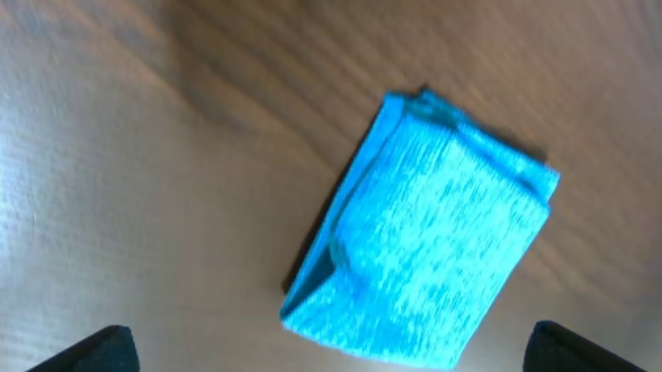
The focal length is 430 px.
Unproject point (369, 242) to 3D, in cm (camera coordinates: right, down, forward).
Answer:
(2.1, 3.2, 24.1)

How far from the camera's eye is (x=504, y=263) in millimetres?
292

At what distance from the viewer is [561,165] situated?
33.1cm

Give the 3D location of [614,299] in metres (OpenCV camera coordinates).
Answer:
(0.303, 0.122, 0.455)

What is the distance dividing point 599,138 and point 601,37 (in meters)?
0.081

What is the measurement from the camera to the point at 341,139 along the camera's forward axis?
236 millimetres

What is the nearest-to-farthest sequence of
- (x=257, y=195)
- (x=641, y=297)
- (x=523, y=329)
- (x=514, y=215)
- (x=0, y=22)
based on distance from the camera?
(x=0, y=22) → (x=257, y=195) → (x=514, y=215) → (x=523, y=329) → (x=641, y=297)

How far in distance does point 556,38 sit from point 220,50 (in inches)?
8.68

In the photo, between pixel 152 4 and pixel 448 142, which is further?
pixel 448 142

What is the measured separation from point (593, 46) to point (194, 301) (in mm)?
312

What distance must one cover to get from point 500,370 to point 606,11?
315 mm

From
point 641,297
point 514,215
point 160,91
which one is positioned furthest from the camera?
point 641,297

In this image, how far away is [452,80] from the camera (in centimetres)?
25.6

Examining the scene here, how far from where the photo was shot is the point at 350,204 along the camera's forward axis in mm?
237

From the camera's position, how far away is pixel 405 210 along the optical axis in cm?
24.1

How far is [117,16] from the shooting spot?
0.556 ft

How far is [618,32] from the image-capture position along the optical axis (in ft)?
1.007

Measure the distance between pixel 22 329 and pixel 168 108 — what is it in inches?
4.94

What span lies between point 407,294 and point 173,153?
16.5 cm

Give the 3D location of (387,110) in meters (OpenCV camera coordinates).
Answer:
(0.031, -0.041, 0.236)

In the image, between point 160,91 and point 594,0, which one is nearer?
point 160,91

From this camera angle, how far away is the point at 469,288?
0.287 metres

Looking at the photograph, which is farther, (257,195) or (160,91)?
(257,195)
